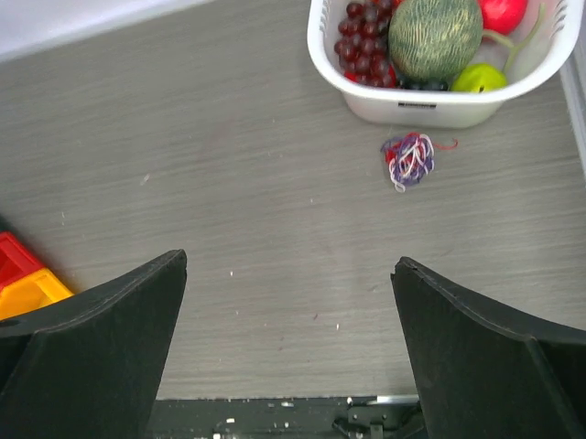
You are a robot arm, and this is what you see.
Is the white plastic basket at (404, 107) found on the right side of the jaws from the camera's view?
yes

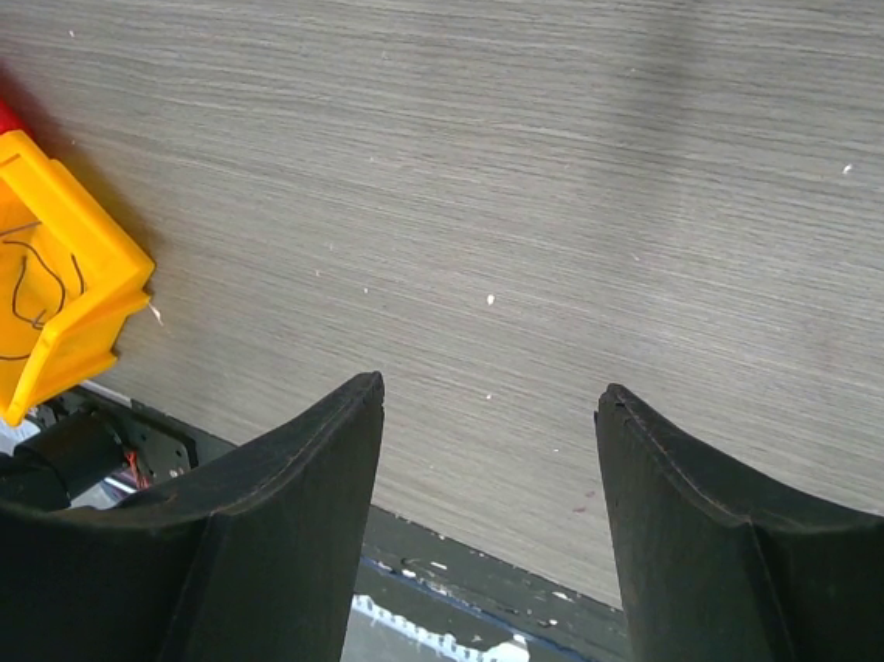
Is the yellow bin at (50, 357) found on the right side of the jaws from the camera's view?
no

